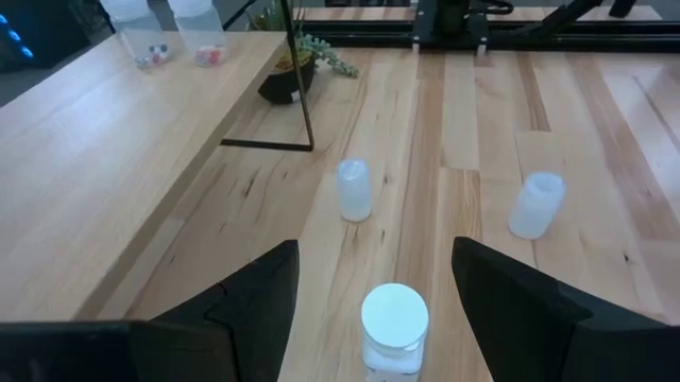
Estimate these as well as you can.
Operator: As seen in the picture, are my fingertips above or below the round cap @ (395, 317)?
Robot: Above.
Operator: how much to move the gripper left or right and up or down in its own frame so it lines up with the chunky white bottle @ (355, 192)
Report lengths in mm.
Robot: 1 mm to the right / 54 mm down.
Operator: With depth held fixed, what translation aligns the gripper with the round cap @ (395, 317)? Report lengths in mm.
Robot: 20 mm to the right / 80 mm down.
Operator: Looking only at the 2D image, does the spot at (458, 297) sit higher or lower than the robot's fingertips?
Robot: Lower.
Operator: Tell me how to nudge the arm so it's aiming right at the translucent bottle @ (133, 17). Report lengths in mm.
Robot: 184 mm to the left / 97 mm up.
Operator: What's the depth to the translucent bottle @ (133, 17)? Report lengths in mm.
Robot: 280 mm.
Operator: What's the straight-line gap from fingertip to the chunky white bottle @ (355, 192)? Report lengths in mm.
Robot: 218 mm.
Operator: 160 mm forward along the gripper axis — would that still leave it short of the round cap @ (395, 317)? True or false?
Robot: False.
